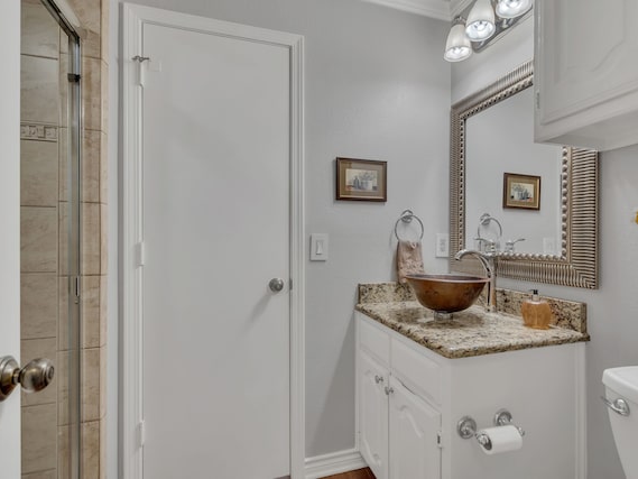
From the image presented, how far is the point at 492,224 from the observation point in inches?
66.2

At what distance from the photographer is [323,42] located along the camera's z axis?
1.78 m

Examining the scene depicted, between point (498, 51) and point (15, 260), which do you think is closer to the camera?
point (15, 260)

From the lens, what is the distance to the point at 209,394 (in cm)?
163

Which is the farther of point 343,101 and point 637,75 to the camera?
point 343,101

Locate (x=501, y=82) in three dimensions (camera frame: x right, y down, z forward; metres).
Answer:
(0.84, -0.72, 1.58)

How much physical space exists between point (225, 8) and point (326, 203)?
101 centimetres

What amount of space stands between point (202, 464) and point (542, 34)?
2.14m

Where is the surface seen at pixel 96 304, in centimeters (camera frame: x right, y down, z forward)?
(-81, 24, 132)

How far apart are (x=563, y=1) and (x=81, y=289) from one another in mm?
1817

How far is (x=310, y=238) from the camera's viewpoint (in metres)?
1.76

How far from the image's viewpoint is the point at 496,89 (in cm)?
162

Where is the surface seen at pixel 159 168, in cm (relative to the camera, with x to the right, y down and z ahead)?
(-69, -31, 157)

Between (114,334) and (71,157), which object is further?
(114,334)

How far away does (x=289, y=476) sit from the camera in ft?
5.66

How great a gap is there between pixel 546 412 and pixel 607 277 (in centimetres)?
51

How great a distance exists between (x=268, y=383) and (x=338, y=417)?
424 millimetres

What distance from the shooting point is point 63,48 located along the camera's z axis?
1200mm

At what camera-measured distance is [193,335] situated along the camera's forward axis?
1610 millimetres

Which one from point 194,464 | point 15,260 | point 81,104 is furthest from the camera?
point 194,464

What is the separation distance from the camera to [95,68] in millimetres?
1324

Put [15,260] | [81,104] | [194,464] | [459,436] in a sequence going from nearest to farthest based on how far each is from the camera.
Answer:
1. [15,260]
2. [459,436]
3. [81,104]
4. [194,464]

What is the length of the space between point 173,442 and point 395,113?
75.8 inches
